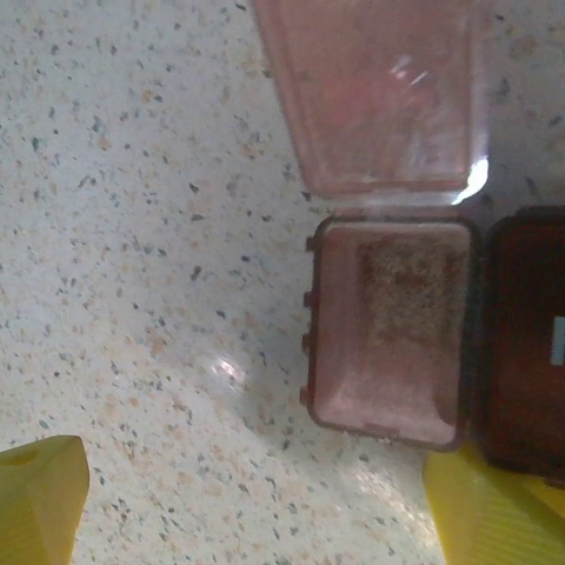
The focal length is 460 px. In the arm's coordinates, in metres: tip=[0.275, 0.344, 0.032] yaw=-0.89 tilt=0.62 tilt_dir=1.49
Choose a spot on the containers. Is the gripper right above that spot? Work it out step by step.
Containers: pixel (558, 353)
Spot straight below the gripper: (292, 427)
Offset right in the image: about 0.051 m
Offset up in the image: about 0.025 m
Image right, in the arm's axes = (cos(yaw), sin(yaw)) = (cos(-0.89), sin(-0.89)) = (0.629, -0.777)
Image up, in the arm's axes = (-sin(yaw), cos(yaw)) = (0.777, 0.629)
Move = offset right * image right + offset up * image up = 0.051 * (0.629, -0.777) + 0.025 * (0.777, 0.629) = (0.052, -0.024) m
Target = tip + move = (0.275, 0.344) + (0.052, -0.024) = (0.327, 0.320) m
Length of the move = sqrt(0.052^2 + (-0.024)^2) = 0.057 m
Lined up (within 0.02 m)? 0.057 >= 0.02, so no
